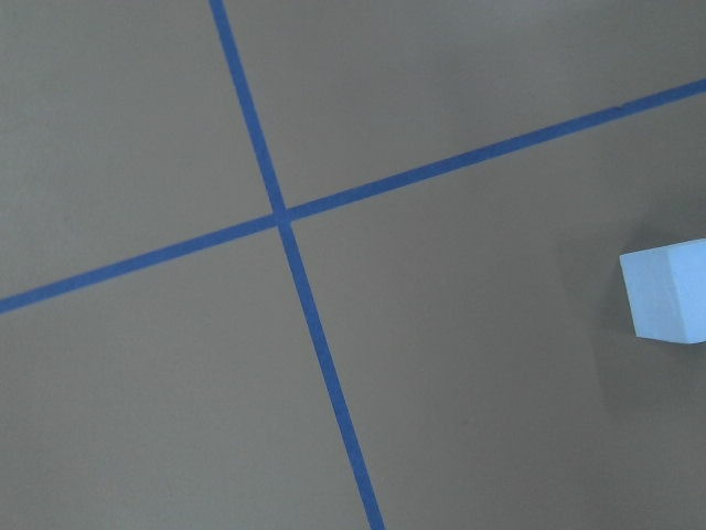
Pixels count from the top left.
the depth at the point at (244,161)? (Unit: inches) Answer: 15.2 in
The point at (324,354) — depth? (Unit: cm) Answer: 37.9 cm
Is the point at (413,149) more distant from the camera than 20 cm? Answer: yes
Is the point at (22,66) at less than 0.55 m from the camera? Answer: yes
